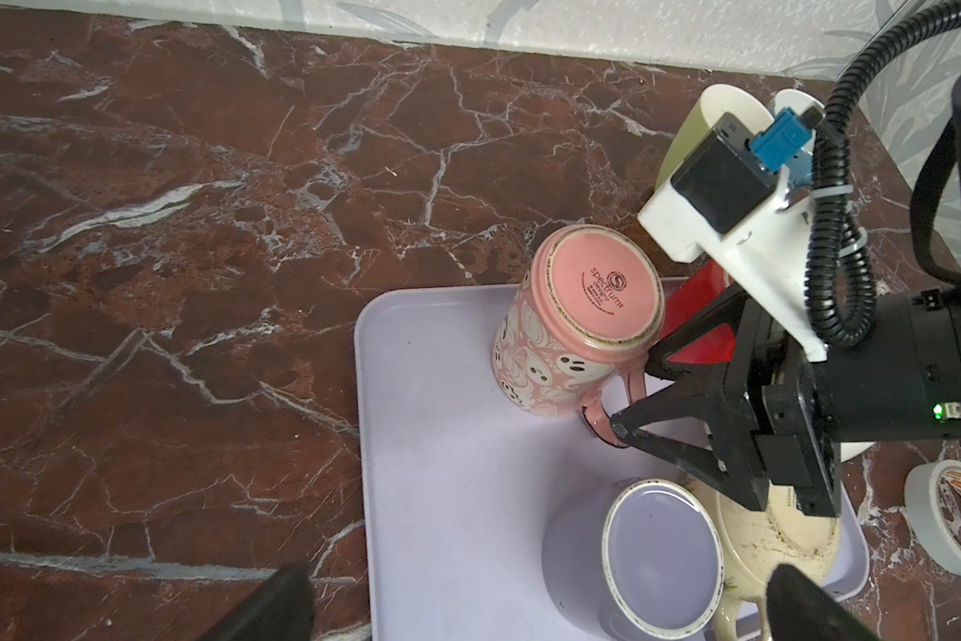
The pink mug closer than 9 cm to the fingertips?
No.
